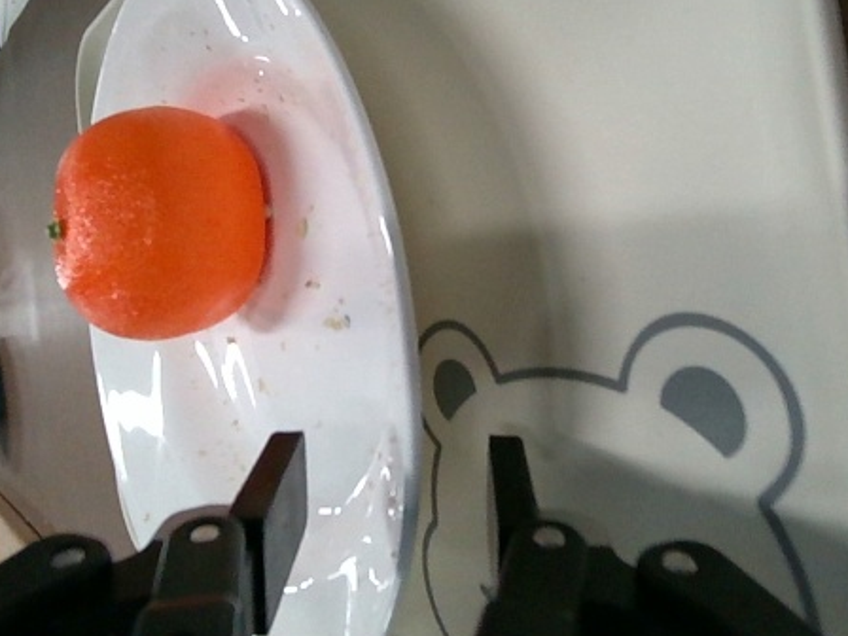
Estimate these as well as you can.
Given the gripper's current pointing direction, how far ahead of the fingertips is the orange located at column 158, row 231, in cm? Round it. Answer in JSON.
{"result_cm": 5}

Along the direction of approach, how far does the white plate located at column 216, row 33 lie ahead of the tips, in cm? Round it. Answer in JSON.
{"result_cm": 8}

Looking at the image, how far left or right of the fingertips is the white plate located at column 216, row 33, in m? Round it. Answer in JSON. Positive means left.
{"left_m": 0.06}

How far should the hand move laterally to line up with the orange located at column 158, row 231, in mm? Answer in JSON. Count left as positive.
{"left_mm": 72}

